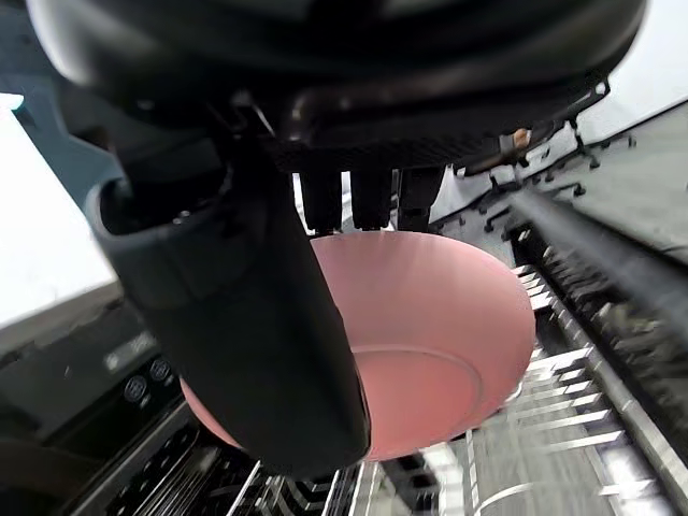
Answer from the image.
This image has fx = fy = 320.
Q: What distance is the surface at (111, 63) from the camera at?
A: Along the camera's viewing axis, the surface at (111, 63) is 4.1cm out.
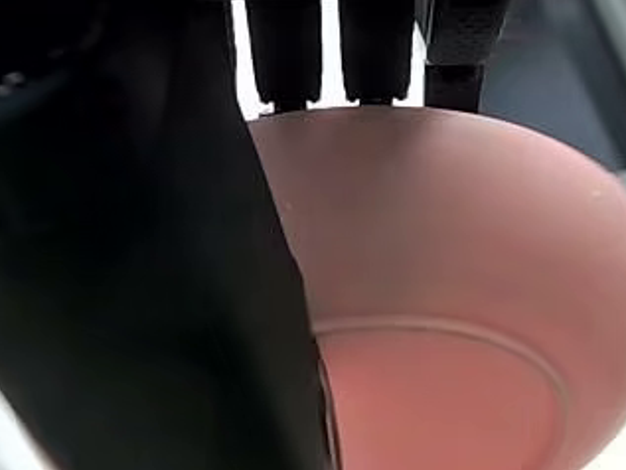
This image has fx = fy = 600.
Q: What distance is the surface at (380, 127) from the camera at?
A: Along the camera's viewing axis, the surface at (380, 127) is 11.2cm out.
